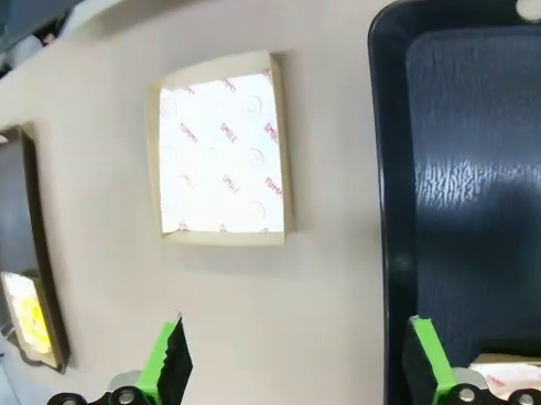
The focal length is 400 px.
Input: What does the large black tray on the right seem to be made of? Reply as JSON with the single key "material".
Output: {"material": "plastic"}
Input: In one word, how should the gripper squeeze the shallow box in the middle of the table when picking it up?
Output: Gently
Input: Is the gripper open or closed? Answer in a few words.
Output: It is open.
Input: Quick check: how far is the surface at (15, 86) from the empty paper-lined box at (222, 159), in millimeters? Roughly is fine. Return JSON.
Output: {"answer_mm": 442}
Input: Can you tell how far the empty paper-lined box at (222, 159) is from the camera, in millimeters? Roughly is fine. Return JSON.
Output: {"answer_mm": 329}
